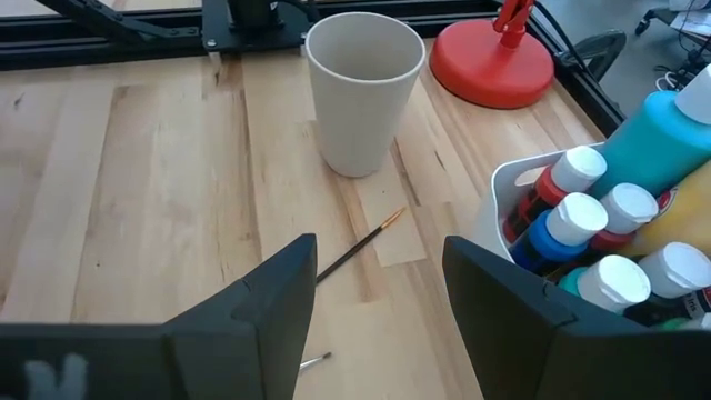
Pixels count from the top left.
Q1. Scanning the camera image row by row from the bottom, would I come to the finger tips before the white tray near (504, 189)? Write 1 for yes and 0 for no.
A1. 1

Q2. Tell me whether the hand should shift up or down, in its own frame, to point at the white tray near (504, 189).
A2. down

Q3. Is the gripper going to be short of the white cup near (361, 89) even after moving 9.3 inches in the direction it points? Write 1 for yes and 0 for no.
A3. 0

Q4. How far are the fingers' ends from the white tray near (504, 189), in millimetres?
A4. 203 millimetres

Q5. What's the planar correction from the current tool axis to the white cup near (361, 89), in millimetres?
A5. left by 5 millimetres and up by 42 millimetres

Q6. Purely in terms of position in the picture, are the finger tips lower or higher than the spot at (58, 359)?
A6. higher

